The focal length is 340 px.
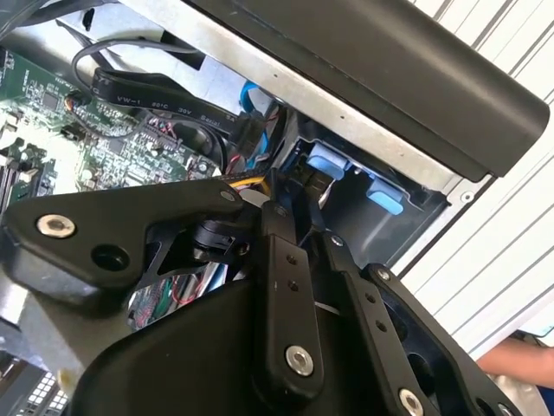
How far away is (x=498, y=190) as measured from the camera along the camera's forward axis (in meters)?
0.32

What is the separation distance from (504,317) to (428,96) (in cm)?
38.1

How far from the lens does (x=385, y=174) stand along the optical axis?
14.9cm

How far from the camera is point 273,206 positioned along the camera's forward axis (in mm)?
121

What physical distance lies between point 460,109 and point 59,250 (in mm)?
129

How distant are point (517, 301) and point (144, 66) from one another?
43.3 cm

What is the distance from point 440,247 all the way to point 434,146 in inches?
10.02

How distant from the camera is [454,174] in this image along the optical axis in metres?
0.13

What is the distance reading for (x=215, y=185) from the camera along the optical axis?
0.11 meters

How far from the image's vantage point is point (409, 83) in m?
0.12

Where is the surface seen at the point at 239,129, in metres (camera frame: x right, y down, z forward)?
(-0.013, -0.027, 0.118)

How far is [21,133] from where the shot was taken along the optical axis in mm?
286

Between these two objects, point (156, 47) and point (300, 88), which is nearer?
point (300, 88)

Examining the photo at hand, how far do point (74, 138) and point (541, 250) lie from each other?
1.496 ft

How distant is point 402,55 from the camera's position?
11.5 centimetres

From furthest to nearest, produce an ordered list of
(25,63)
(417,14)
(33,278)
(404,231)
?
1. (25,63)
2. (404,231)
3. (417,14)
4. (33,278)

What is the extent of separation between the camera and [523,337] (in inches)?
23.31

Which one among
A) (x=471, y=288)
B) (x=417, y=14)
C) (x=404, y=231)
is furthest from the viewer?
(x=471, y=288)

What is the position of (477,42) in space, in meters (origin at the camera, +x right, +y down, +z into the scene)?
(0.157, -0.129, 0.265)

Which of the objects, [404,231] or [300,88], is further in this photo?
[404,231]

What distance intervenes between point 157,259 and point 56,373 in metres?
0.04

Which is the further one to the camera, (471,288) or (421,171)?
(471,288)

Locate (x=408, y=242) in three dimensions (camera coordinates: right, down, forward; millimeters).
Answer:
(61, 16, 158)
